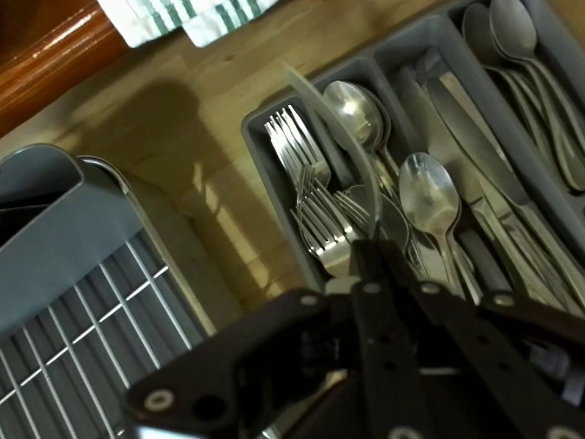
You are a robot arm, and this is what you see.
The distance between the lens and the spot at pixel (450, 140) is 35.4 cm.
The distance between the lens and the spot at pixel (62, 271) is 35.4 cm.
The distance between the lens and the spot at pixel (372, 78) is 37.1 cm.
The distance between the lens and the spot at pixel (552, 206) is 32.0 cm.
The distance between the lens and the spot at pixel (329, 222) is 34.6 cm.
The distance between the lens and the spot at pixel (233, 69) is 44.9 cm.
